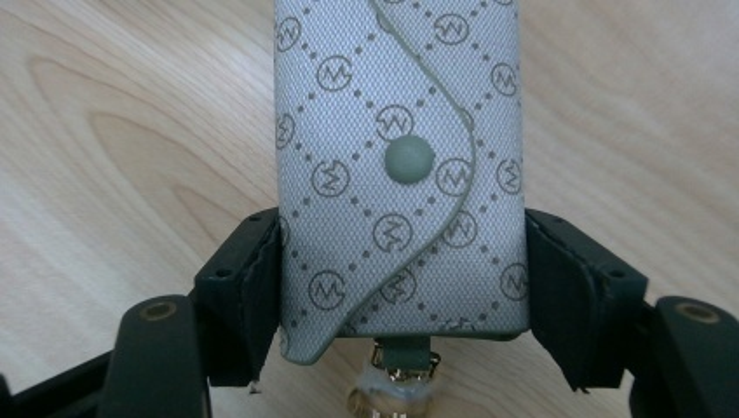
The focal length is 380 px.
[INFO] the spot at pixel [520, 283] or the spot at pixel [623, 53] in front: the spot at pixel [520, 283]
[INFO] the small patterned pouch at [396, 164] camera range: 7.3 centimetres
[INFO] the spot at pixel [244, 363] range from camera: 6.8 centimetres
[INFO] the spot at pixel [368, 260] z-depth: 7.3 centimetres
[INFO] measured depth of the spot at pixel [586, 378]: 6.9 centimetres
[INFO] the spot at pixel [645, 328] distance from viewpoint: 6.5 centimetres
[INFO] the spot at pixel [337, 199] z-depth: 7.4 centimetres
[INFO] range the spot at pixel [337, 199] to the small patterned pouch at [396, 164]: 1.3 centimetres
